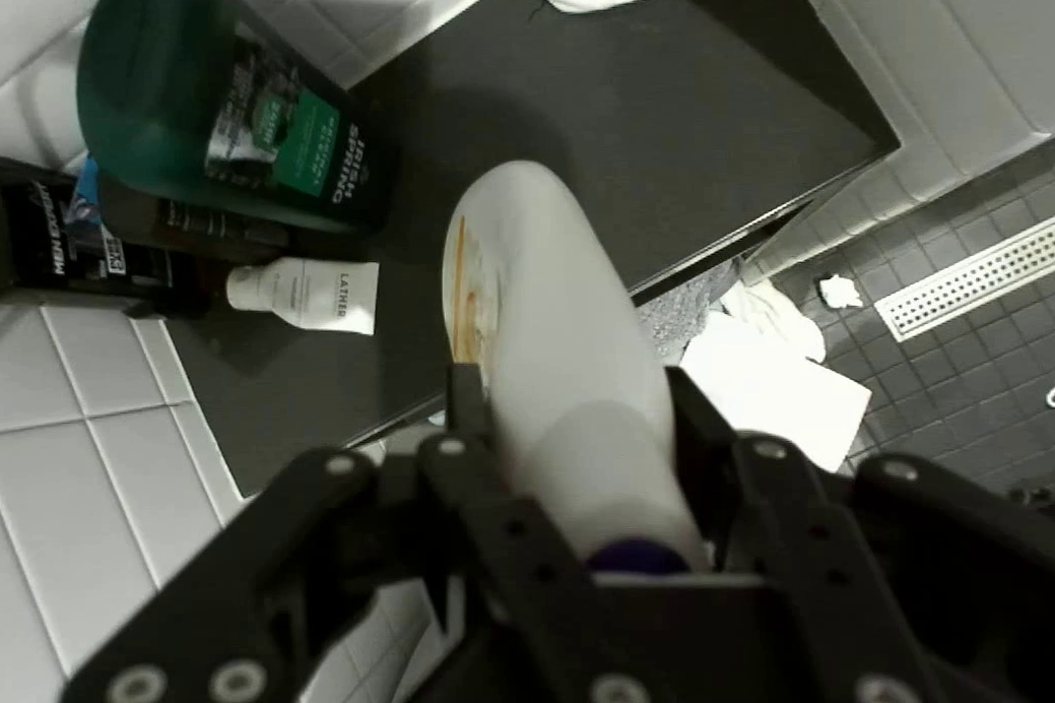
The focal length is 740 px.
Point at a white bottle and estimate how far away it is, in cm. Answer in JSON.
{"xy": [555, 296], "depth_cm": 16.1}
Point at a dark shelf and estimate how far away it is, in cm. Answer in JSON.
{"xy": [649, 104], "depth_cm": 43.7}
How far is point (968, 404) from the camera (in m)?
1.208
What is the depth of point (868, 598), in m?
0.083
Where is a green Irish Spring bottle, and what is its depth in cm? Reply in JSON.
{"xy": [171, 92], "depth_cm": 27.1}
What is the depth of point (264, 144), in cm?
32.4
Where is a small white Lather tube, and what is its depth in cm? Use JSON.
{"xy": [313, 296], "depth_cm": 49.6}
